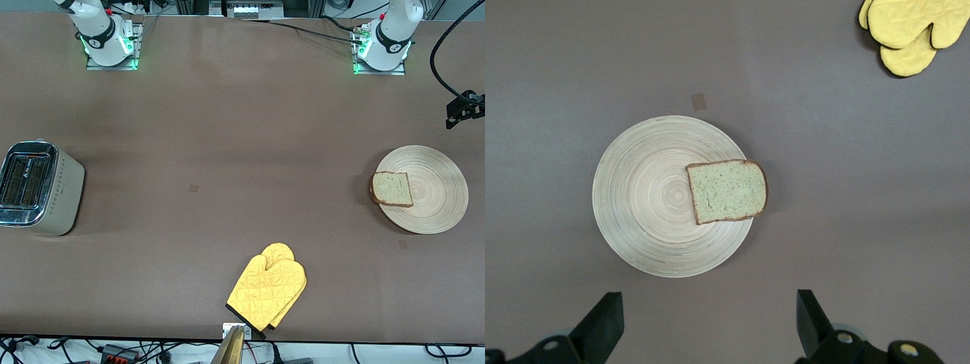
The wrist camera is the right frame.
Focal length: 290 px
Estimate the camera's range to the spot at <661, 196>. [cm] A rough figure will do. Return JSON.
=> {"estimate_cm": 57}
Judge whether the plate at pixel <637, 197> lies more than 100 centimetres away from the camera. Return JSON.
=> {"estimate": false}
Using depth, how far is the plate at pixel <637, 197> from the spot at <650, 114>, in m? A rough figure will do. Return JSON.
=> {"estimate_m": 0.16}
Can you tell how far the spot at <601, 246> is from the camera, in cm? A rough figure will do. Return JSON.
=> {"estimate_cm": 60}
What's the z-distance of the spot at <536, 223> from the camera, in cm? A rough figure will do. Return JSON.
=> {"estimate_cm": 59}
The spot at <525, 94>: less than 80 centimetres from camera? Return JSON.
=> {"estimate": true}
